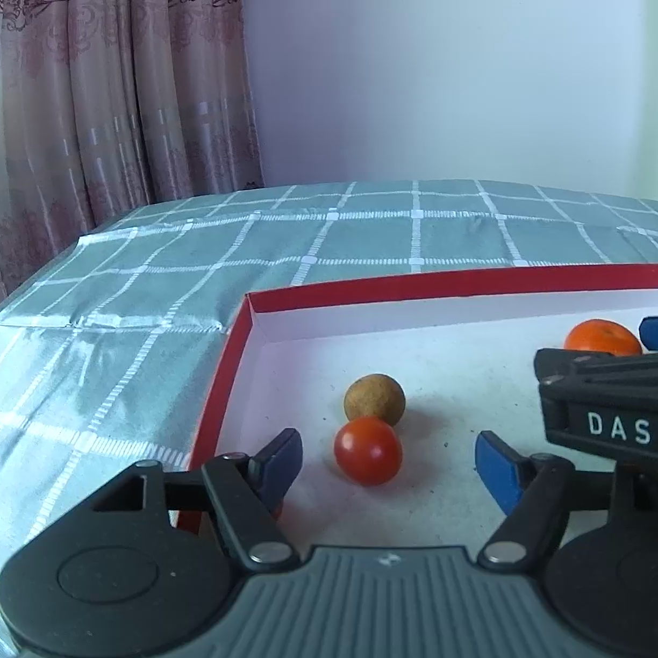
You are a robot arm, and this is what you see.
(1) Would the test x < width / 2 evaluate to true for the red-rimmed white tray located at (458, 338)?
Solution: no
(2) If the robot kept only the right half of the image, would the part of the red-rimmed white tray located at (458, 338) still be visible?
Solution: yes
